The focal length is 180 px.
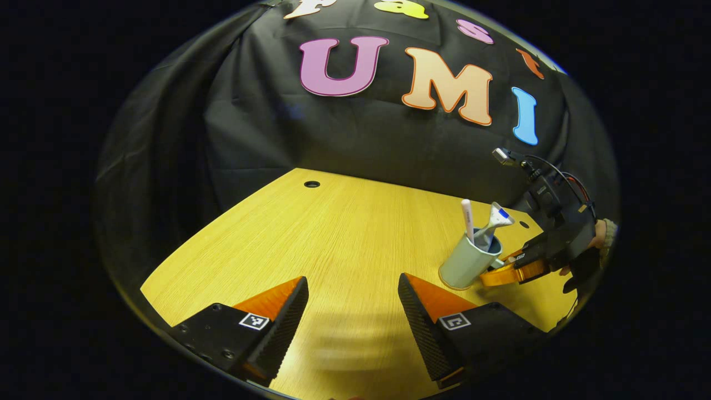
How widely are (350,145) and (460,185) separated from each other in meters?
0.428

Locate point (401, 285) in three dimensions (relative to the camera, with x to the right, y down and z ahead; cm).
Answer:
(4.2, 8.1, 13.8)

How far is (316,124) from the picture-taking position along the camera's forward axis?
529 mm

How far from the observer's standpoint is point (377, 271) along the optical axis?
29.2 centimetres

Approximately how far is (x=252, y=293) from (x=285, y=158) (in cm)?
53.8

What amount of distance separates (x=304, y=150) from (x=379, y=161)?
273mm

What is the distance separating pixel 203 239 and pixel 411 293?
397 millimetres

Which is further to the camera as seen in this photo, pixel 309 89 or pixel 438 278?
pixel 309 89

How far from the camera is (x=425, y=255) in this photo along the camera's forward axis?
0.338 metres

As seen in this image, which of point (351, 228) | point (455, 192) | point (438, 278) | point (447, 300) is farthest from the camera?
point (455, 192)

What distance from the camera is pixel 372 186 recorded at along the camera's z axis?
0.594 m

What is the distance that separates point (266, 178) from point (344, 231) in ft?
1.424

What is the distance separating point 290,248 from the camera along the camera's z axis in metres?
0.312

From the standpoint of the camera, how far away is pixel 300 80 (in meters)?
0.429

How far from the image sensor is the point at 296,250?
0.309m

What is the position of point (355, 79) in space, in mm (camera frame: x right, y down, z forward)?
(4, -434, 416)

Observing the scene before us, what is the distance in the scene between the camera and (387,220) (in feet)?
1.428

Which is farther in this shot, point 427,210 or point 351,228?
point 427,210

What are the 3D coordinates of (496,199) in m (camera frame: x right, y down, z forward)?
(0.578, -0.024, 0.555)

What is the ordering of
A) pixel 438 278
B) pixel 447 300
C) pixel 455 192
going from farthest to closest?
pixel 455 192 → pixel 438 278 → pixel 447 300

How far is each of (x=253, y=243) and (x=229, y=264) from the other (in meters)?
0.073

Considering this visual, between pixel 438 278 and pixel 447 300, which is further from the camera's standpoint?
pixel 438 278

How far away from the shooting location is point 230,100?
43.0cm
